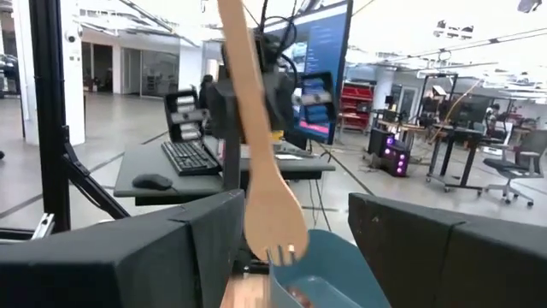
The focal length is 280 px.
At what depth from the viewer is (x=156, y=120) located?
16.797 feet

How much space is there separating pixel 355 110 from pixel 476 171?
248.7 centimetres

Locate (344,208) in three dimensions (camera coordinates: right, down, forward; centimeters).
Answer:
(83.1, 62.7, 322.1)

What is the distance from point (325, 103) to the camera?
0.31 m

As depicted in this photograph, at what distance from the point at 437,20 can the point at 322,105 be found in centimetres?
565.9

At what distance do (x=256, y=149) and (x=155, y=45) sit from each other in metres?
5.66

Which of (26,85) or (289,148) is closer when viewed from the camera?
(289,148)

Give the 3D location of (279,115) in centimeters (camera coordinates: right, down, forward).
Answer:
(0.5, -3.8, 26.6)

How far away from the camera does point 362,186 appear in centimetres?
401.2

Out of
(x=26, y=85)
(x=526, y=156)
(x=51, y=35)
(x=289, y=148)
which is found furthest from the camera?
(x=526, y=156)

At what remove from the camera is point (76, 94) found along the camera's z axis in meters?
3.70

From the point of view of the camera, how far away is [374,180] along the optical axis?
427.0 centimetres

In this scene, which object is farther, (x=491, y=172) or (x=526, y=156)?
(x=491, y=172)

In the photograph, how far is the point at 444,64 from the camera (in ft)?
15.98

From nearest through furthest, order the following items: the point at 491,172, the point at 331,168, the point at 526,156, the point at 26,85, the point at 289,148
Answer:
the point at 331,168, the point at 289,148, the point at 26,85, the point at 526,156, the point at 491,172

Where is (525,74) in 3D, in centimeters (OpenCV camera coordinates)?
(398.4, -126.0, 432.9)

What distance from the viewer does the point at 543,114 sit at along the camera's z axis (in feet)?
13.54

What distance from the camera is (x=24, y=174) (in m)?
2.85

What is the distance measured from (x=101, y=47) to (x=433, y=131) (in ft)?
19.59

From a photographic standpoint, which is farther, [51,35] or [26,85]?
[26,85]

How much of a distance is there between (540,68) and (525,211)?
7.403 feet

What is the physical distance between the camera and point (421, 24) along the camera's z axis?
4730mm

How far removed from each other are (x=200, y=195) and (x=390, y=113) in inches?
193.12
